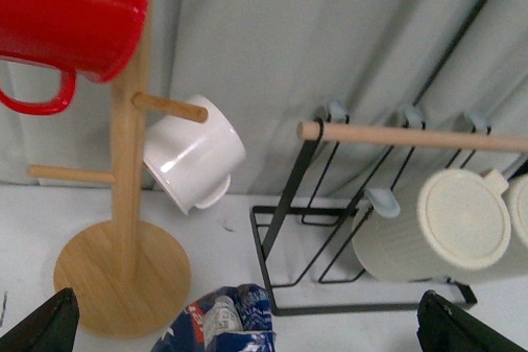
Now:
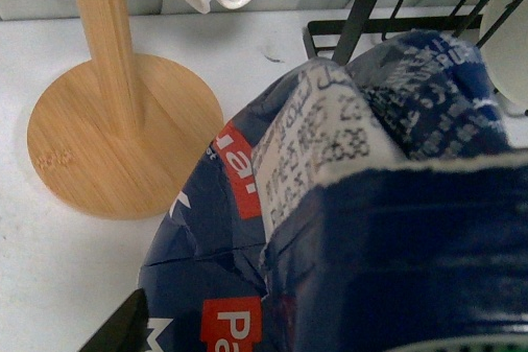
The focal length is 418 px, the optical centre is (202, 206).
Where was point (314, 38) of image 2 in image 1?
[256, 216]
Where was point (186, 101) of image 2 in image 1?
[166, 256]
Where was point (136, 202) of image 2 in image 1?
[126, 326]
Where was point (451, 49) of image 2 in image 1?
[259, 295]
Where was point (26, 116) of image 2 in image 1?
[51, 257]
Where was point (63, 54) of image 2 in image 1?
[81, 214]
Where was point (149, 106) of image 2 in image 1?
[141, 258]
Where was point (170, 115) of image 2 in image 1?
[155, 265]
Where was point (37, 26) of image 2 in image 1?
[64, 192]
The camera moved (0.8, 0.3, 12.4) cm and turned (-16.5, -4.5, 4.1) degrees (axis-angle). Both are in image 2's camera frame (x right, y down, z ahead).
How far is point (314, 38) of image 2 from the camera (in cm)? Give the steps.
In image 1: (256, 216)
Lens distortion: small
Without the rotation = (256, 216) rotated by (16.5, 4.5, -4.1) degrees = (289, 87)
Shift in y = 87 − 38 = 49 px
Pixels from centre = 87 − 206 = -119 px
Depth = (focal length × move down − pixels from centre × move ahead) ÷ shift = (418 × 0.3 − (-119) × 12.4) ÷ 49 = (125.4 − (-1475.6)) ÷ 49 = 1601 ÷ 49 = 32.7 cm
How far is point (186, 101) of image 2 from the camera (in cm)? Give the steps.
In image 1: (166, 256)
Lens distortion: small
Without the rotation = (166, 256) rotated by (16.5, 4.5, -4.1) degrees = (198, 136)
Shift in y = 136 − 101 = 35 px
Pixels from centre = 136 − 206 = -70 px
Depth = (focal length × move down − pixels from centre × move ahead) ÷ shift = (418 × 0.3 − (-70) × 12.4) ÷ 35 = (125.4 − (-868)) ÷ 35 = 993.4 ÷ 35 = 28.4 cm
